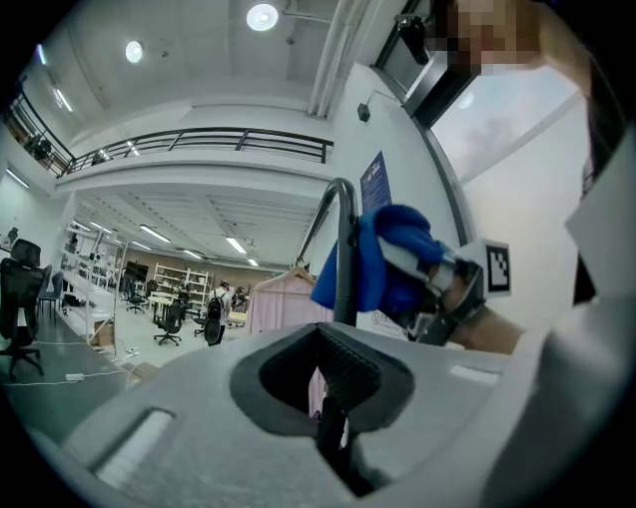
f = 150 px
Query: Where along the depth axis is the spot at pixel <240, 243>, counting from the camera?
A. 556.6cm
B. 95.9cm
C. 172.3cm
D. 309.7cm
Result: D. 309.7cm
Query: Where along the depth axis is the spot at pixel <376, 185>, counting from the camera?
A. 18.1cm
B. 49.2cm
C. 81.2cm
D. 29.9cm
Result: C. 81.2cm
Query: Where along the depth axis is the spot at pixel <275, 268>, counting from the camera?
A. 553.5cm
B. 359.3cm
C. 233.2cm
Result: A. 553.5cm
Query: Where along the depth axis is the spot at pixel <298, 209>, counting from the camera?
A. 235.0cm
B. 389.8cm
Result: A. 235.0cm
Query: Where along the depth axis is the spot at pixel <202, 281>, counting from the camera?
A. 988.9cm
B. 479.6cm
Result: B. 479.6cm
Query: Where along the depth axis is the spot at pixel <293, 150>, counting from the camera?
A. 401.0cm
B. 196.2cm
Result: B. 196.2cm
